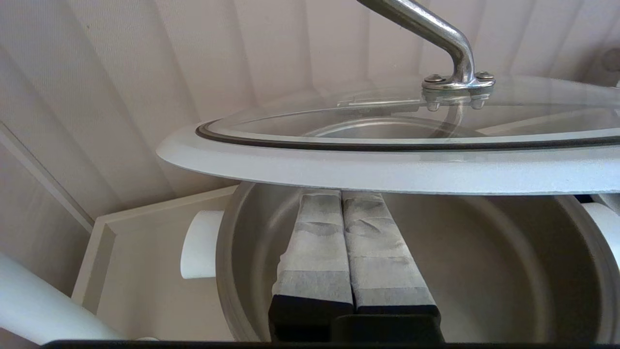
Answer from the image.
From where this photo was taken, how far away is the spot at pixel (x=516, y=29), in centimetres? 43.8
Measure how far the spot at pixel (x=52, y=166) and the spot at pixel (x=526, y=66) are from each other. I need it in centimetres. 68.5
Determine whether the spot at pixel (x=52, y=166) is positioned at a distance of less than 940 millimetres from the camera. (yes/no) yes
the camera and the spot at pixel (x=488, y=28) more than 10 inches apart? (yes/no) yes
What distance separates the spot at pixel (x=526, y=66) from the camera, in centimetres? 48.0
